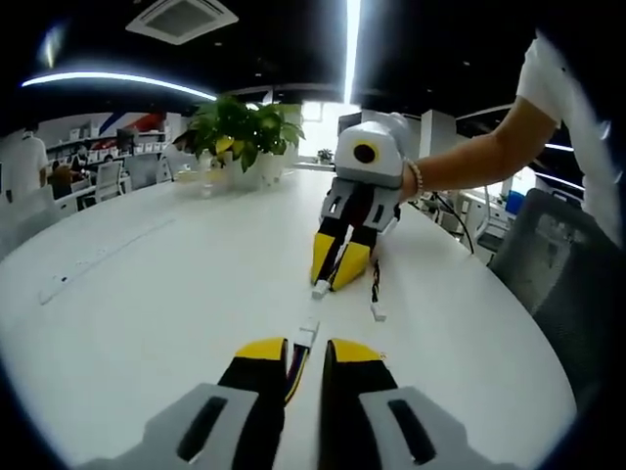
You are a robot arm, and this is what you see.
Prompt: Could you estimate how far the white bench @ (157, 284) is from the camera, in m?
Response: Approx. 0.16 metres

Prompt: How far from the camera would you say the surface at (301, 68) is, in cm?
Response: Approx. 315 centimetres

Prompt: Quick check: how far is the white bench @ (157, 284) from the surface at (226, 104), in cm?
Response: Approx. 55 centimetres

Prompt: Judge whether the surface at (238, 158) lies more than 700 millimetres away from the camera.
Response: No

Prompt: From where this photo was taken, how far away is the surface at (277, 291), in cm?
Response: Approx. 18 centimetres

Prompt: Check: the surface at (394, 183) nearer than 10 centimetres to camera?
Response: No

